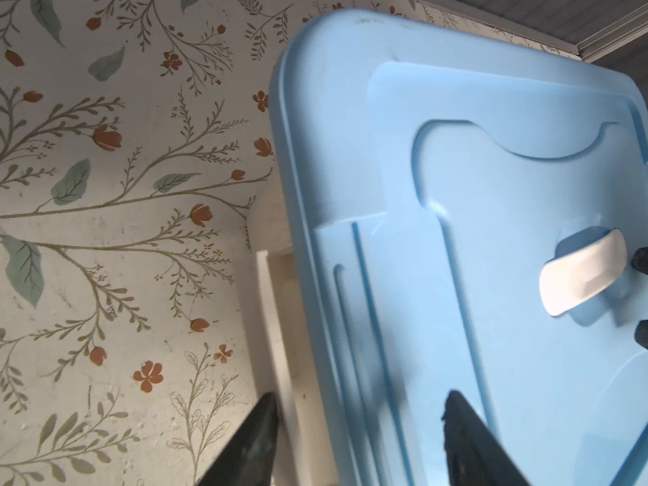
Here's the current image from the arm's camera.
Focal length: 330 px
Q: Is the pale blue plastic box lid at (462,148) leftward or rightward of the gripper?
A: right
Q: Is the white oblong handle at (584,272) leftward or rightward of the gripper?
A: right
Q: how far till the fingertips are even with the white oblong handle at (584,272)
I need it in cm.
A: 8.2 cm
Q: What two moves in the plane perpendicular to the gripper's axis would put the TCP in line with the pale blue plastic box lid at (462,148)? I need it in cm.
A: right by 4.4 cm, then up by 5.3 cm
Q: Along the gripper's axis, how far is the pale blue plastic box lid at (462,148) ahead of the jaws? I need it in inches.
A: 2.9 in
